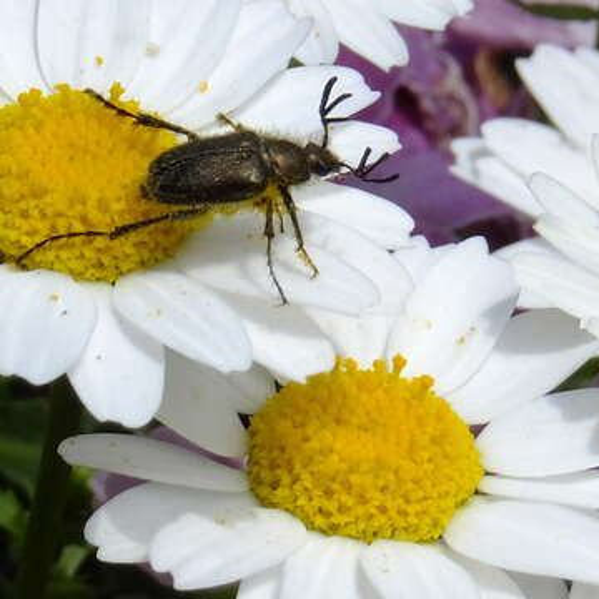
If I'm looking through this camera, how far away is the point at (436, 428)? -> 0.144 m
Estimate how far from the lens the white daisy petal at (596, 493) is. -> 0.140 m
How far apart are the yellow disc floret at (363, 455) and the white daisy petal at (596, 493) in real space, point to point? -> 0.013 m
